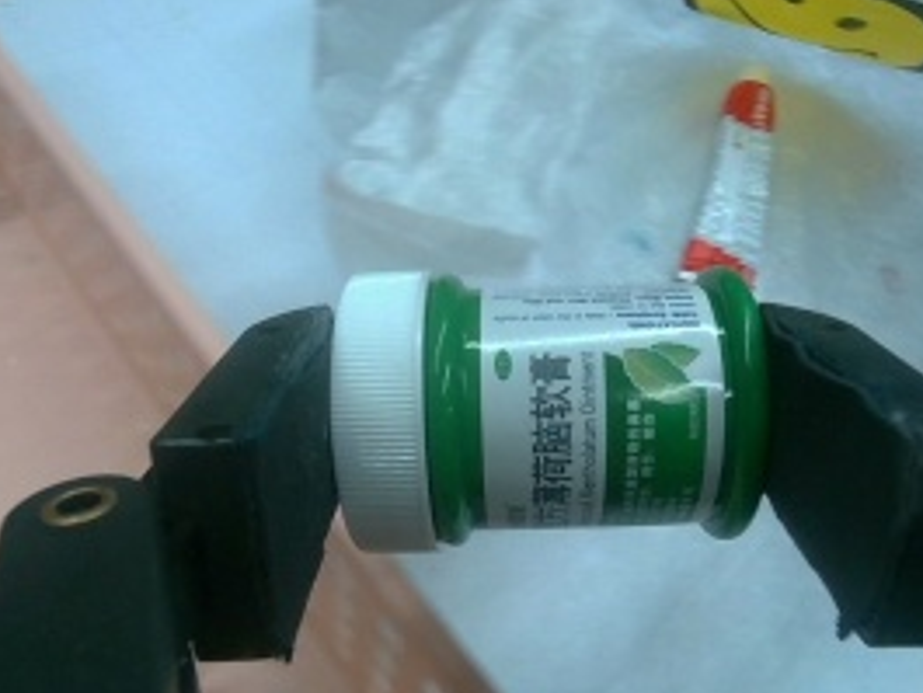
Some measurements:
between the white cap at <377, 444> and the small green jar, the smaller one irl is the white cap.
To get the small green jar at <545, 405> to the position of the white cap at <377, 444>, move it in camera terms 19 mm to the left, 4 mm down and 1 mm back.
